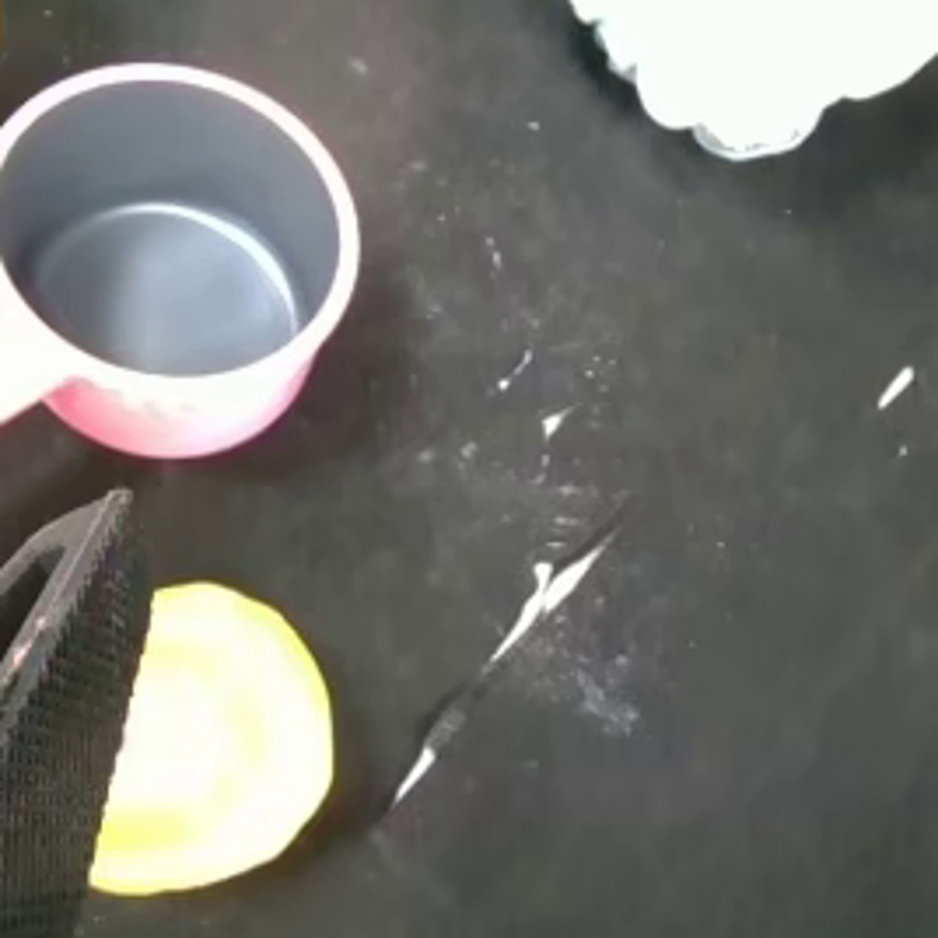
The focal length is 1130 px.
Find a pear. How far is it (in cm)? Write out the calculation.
Pixel: (211, 740)
Edges: (197, 886), (263, 603)
Size in pixels = √((263 - 197)² + (886 - 603)²) = 291 px
Physical size ≈ 6.2 cm
Depth = focal length × physical size / size in pixels = 1130 × 6.2 / 291 = 24.1 cm
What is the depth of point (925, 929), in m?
0.33
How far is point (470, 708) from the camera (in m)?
0.31
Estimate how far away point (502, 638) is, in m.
0.32
